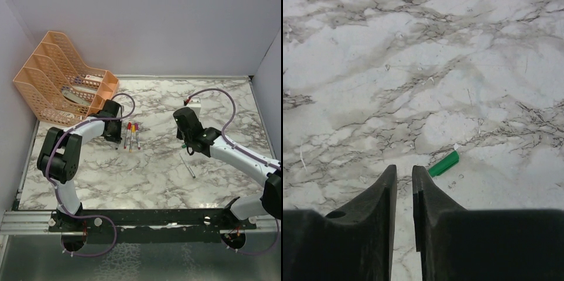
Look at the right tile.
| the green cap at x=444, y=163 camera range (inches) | 11 |
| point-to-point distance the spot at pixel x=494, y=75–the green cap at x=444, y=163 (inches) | 5 |
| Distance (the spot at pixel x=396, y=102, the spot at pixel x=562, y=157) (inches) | 9 |
